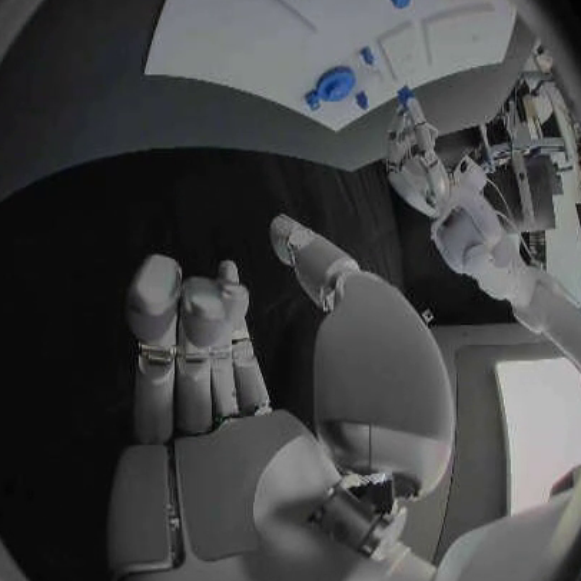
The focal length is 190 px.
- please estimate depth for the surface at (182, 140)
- About 9.5 in.
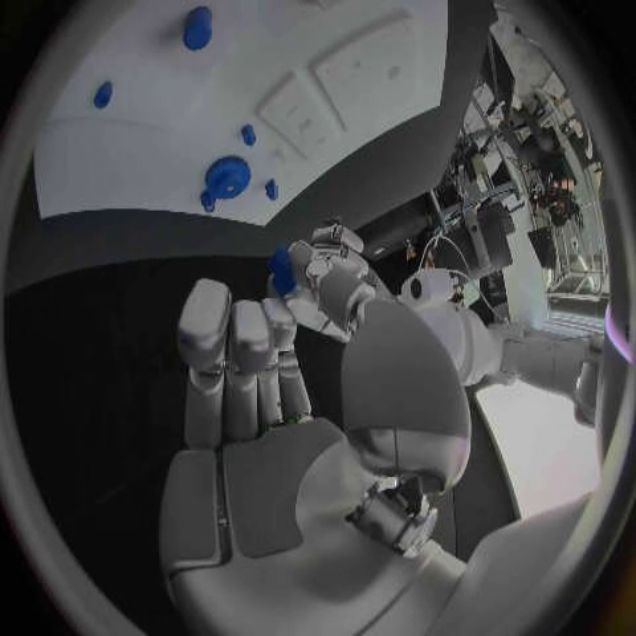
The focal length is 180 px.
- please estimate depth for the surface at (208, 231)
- About 11.6 in.
